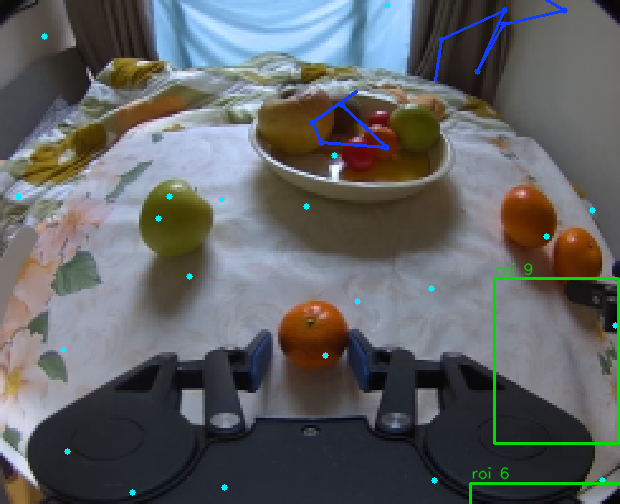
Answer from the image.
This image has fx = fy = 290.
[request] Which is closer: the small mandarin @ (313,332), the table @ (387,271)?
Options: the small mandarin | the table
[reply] the small mandarin
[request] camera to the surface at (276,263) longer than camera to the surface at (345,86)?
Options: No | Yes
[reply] No
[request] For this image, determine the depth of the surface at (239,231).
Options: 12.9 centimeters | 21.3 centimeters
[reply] 21.3 centimeters
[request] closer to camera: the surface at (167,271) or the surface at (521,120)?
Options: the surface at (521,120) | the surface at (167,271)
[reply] the surface at (167,271)
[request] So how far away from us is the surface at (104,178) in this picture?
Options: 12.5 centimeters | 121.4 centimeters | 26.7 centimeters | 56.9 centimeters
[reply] 26.7 centimeters
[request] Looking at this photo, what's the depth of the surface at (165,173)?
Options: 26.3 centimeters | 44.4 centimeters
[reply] 26.3 centimeters
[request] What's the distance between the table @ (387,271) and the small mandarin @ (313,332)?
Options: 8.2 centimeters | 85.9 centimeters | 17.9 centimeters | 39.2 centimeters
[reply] 8.2 centimeters
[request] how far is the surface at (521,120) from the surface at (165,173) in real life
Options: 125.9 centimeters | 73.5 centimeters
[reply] 125.9 centimeters
